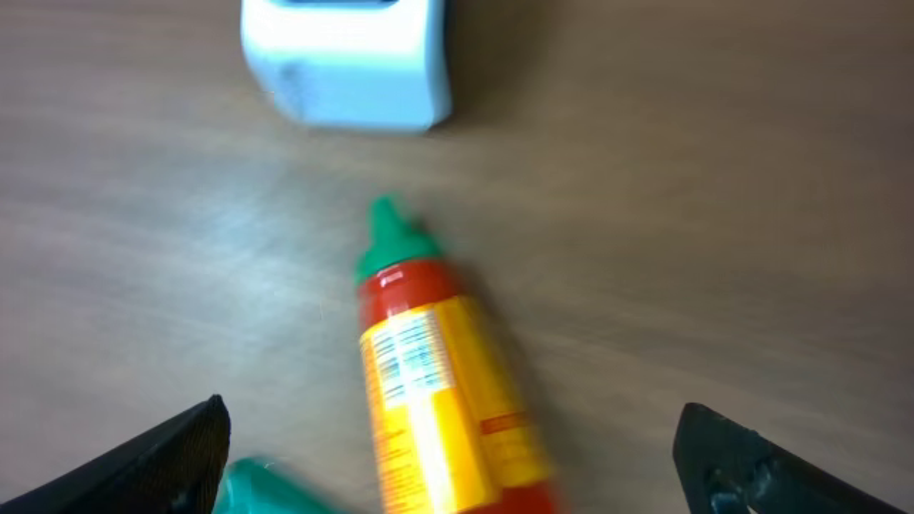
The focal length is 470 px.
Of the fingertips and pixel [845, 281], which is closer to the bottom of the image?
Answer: the fingertips
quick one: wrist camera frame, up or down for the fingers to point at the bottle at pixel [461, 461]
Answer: down
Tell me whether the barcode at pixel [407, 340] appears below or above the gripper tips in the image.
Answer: above
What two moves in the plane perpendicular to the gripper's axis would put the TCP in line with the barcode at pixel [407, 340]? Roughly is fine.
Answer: 0.02 metres left, 0.04 metres down
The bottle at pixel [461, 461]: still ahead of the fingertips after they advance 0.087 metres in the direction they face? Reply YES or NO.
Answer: NO
